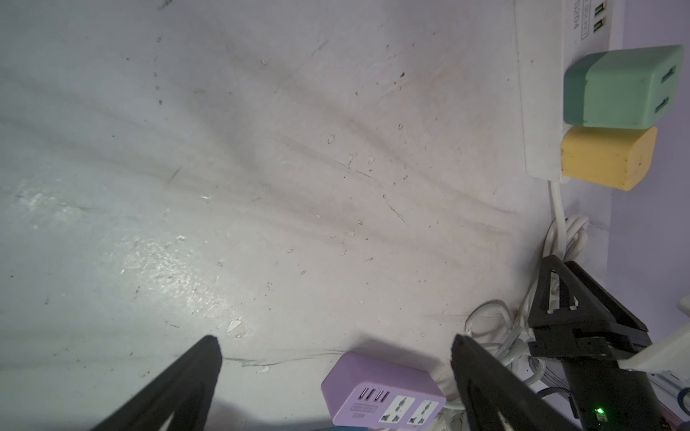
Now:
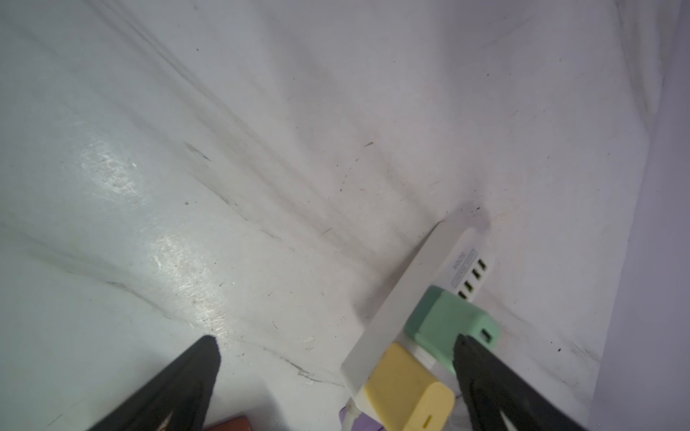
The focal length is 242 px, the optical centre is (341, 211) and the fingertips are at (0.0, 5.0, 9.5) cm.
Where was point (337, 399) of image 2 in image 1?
[312, 372]
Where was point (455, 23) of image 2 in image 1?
out of view
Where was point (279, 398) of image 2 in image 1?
[235, 399]
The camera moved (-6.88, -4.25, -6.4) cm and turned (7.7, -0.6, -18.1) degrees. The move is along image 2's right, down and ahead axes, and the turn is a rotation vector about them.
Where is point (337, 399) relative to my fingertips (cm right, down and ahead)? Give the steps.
Match in image 1: (312, 372)
Lens distortion: small
Without the rotation = (312, 372) rotated by (-7.7, 0.6, 18.1) degrees = (253, 404)
Parallax in x = 253 − 337 = -84 px
Pixels from centre = 253 − 341 = -88 px
Depth = (focal length × move right − pixels from centre × move ahead) / parallax = (242 × (-6.88) − (-88) × (-6.4)) / (-84) = (-1664.96 − 563.2) / (-84) = -2228.16 / (-84) = 26.5 cm
Right of the camera ≈ -0.4 cm
Down from the camera ≈ 19.4 cm
Offset = (right, down, depth) − fingertips = (-0.4, 19.4, 26.5) − (0.0, 5.0, 9.5) = (-0.4, 14.4, 17.0) cm
Between the fingers? no
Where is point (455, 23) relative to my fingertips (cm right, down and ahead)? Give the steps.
Match in image 1: out of view, so can't triangulate
Estimated depth ≈ 17.1 cm
Right of the camera ≈ 8.1 cm
Down from the camera ≈ -12.5 cm
Offset = (right, down, depth) − fingertips = (8.1, -12.5, 17.1) − (0.0, 5.0, 9.5) = (8.1, -17.5, 7.6) cm
Between the fingers? no
